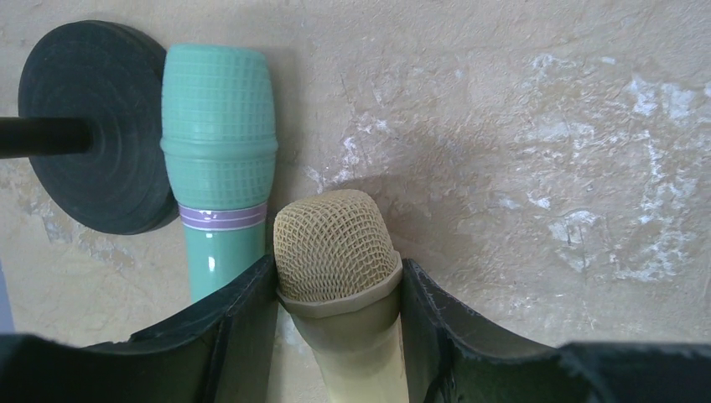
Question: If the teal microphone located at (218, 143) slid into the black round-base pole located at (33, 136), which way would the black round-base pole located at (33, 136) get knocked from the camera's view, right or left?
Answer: Left

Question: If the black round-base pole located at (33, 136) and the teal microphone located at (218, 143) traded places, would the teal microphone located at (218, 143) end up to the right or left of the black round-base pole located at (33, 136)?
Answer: Left

